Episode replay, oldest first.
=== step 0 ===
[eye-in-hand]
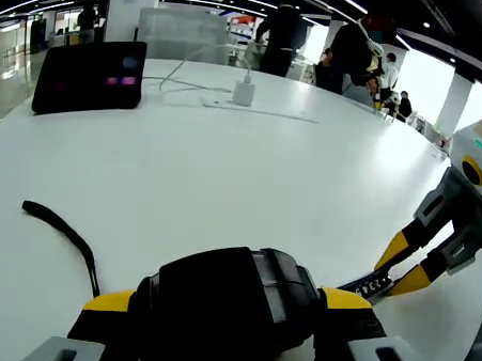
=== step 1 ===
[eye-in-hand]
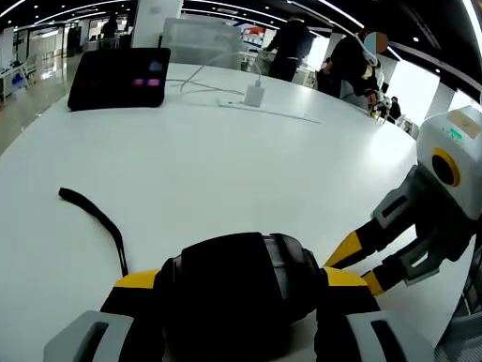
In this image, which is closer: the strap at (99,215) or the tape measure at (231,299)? It looks like the tape measure is nearer.
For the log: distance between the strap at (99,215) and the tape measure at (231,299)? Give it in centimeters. It comes to 15.2 centimeters.
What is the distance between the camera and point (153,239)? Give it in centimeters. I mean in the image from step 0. Point (153,239) sits about 17.3 centimeters away.
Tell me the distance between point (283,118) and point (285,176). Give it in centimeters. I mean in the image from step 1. It's about 25.3 centimeters.
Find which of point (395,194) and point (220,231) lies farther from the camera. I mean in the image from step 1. point (220,231)
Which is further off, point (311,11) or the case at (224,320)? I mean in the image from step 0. Point (311,11) is further.
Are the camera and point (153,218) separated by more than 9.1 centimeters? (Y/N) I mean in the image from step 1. Y.
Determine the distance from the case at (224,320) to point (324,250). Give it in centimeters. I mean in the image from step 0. It's about 17.1 centimeters.
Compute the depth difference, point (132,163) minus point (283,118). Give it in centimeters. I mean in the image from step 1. That's about -25.4 centimeters.
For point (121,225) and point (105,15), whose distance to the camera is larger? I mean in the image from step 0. point (105,15)
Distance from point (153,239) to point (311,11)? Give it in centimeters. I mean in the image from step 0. About 740.6 centimeters, straight-line.
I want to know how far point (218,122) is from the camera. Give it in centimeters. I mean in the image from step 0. Point (218,122) sits about 39.4 centimeters away.
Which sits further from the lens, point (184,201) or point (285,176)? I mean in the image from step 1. Point (285,176) lies farther out.
